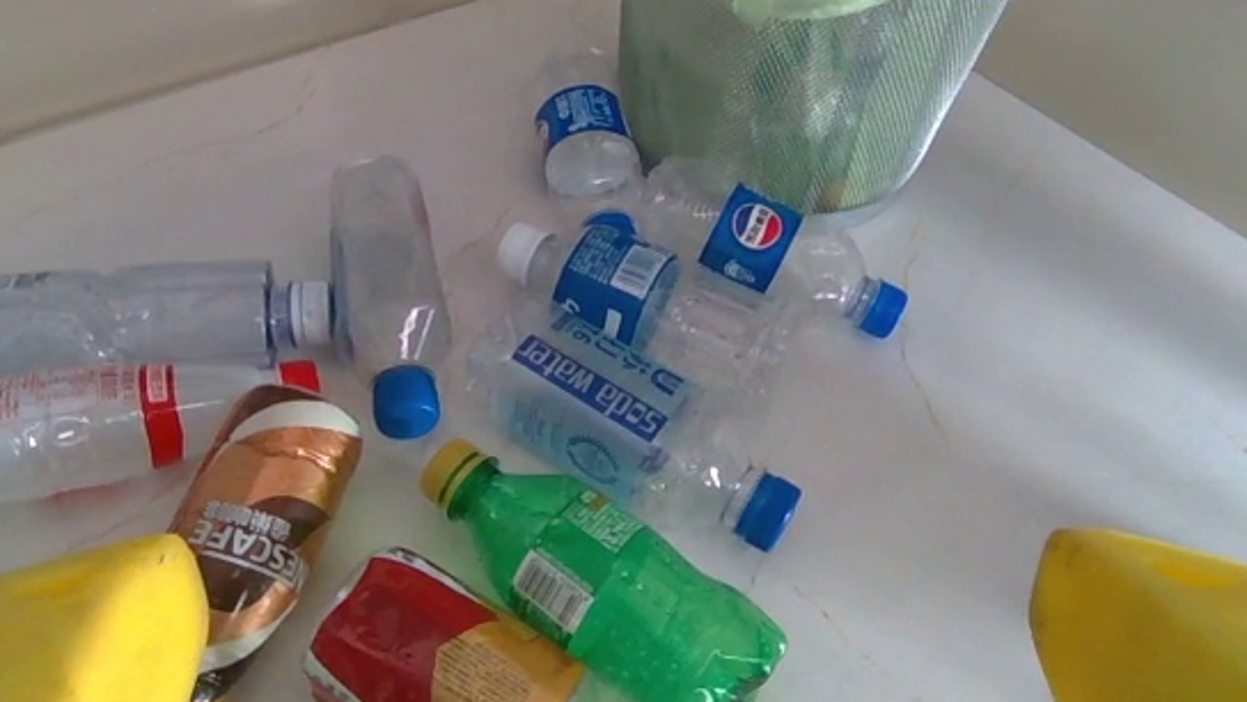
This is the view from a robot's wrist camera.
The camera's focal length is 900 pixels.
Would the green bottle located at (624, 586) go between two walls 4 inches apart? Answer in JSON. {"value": true}
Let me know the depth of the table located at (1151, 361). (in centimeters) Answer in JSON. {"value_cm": 52.4}
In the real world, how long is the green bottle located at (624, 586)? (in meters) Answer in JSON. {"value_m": 0.150}
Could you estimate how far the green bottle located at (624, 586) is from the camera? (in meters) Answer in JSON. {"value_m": 0.338}
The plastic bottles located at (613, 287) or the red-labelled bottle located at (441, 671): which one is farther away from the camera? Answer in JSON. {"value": "plastic bottles"}
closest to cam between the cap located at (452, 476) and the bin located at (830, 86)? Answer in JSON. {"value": "cap"}
